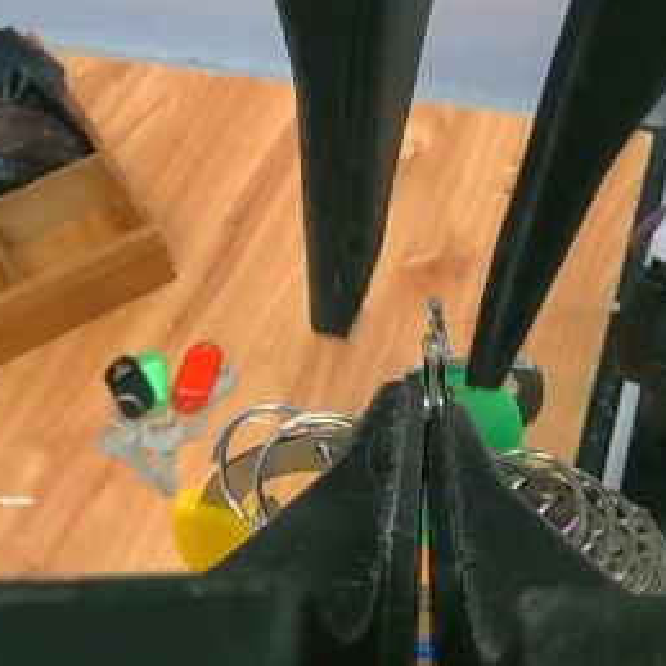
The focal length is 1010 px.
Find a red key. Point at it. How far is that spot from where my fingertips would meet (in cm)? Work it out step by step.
Where the fingertips would meet: at (424, 417), depth ≈ 14.9 cm
Red key: at (199, 371), depth ≈ 59.5 cm
Forward = object depth - fingertip depth = 59.5 - 14.9 = 44.6 cm
Right of the fingertips ≈ -13.6 cm
Down from the fingertips ≈ 2.9 cm
Distance = √(forward² + right² + down²) = √(44.6² + (-13.6)² + 2.9²) = 46.7 cm
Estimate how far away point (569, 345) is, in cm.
59.9
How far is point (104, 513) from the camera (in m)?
0.55
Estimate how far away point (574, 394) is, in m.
0.58
